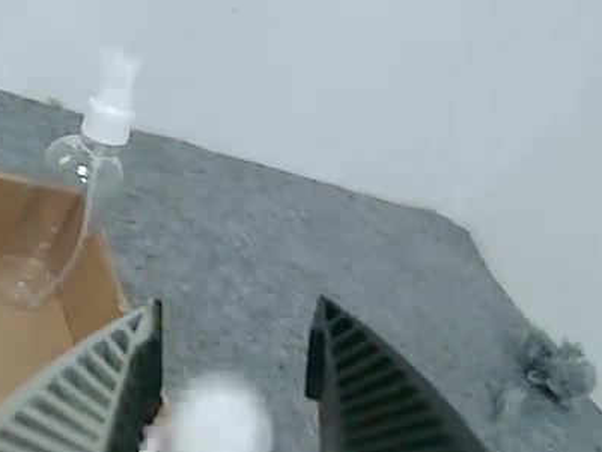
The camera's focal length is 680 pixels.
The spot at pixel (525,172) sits 87.5 centimetres from the camera.
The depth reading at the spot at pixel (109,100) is 37.0 centimetres.
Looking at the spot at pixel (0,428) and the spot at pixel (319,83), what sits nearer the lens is the spot at pixel (0,428).
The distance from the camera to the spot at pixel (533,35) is 79.8 centimetres.
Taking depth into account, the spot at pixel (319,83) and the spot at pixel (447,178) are 26.3 centimetres apart.
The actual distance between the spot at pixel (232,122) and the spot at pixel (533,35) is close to 35.9 centimetres.
